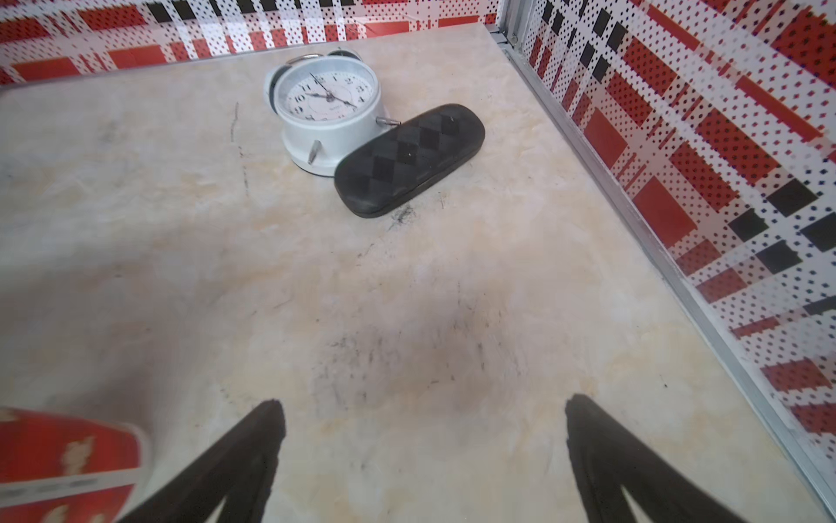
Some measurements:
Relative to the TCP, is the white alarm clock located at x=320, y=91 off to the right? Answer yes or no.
no
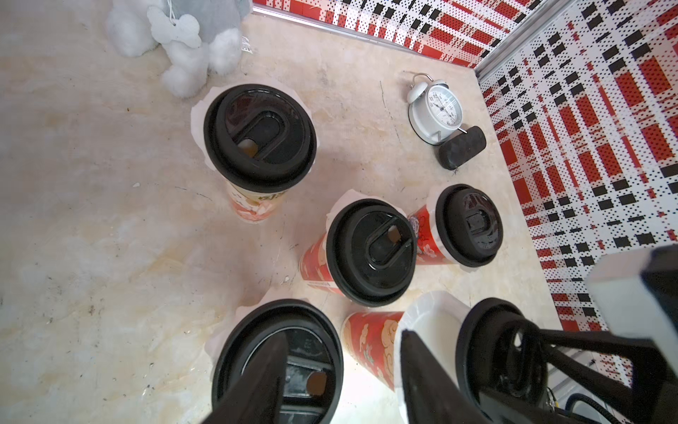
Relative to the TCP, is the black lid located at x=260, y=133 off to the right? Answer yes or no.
no
